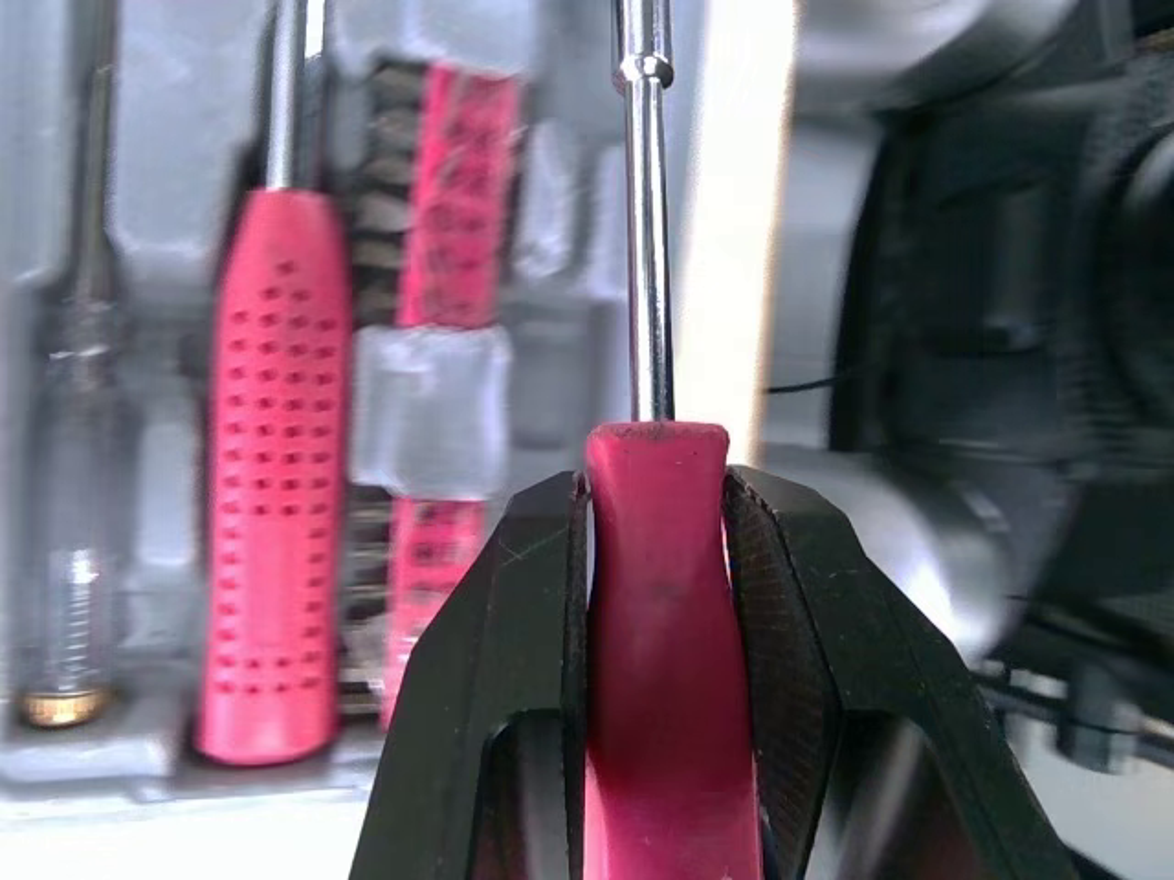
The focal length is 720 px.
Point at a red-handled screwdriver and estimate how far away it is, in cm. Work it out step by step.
Position in the image: (283, 321)
Edges: (213, 379), (346, 385)
Apparent size = √((346 − 213)² + (385 − 379)²) = 133 px
Actual size ≈ 2.2 cm
Depth = focal length × actual size ÷ apparent size = 720 × 2.2 ÷ 133 = 11.9 cm
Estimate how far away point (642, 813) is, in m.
0.075
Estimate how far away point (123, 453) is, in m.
0.123
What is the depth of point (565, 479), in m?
0.092
